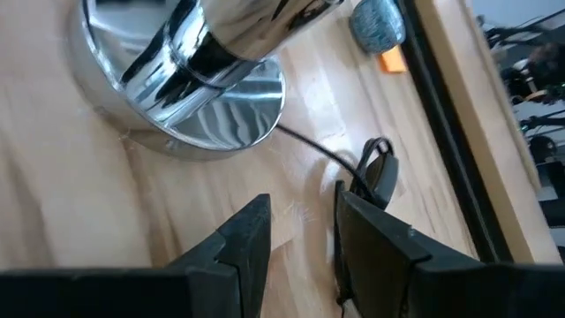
[INFO] the spot at pixel column 65, row 177 or the spot at pixel column 489, row 18 farther away: the spot at pixel column 489, row 18
[INFO] farther from lens, the spot at pixel column 549, row 132 or the spot at pixel column 358, row 120: the spot at pixel column 549, row 132
[INFO] Distance (the spot at pixel column 489, row 18, the spot at pixel column 549, row 132): 1307 millimeters
[INFO] the spot at pixel column 198, row 97 depth from viewpoint: 115 millimeters
